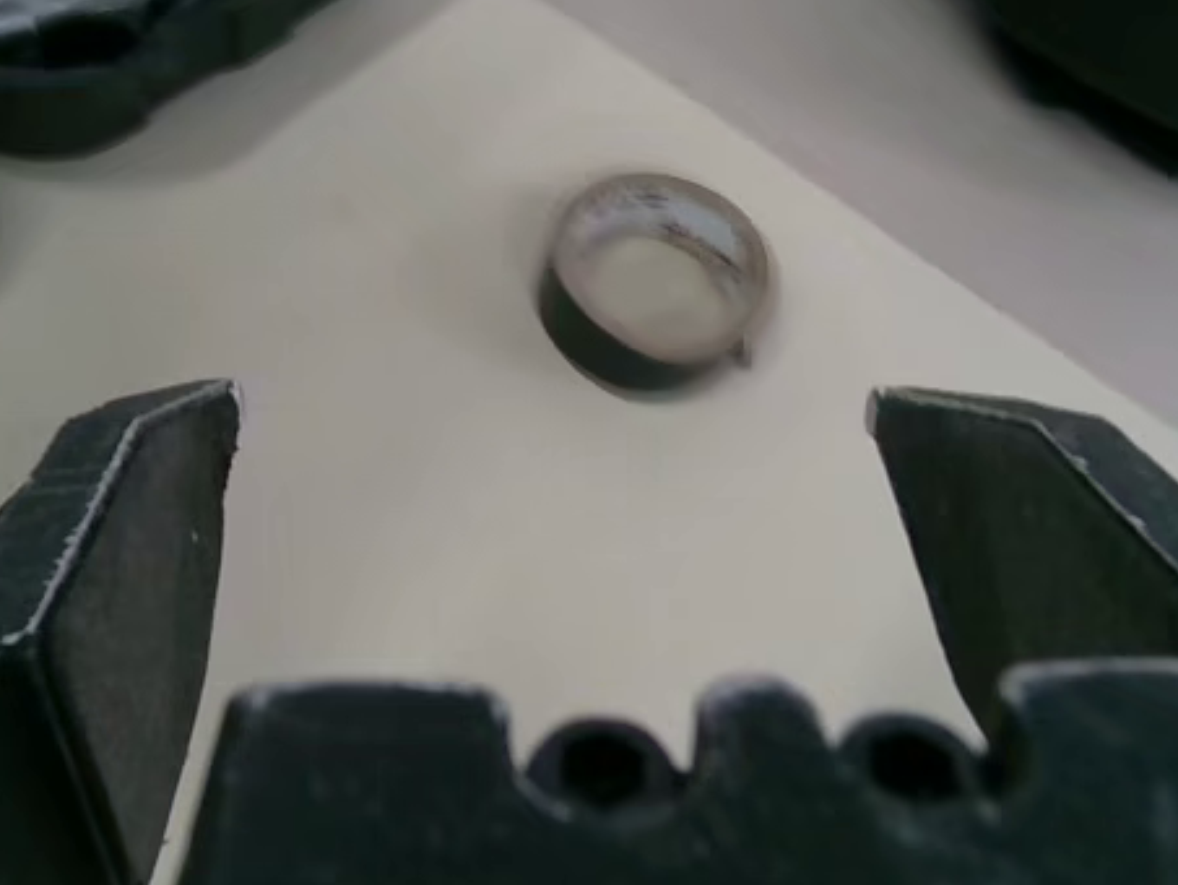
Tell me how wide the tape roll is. 4.9 cm
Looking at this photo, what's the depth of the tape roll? 23.5 cm
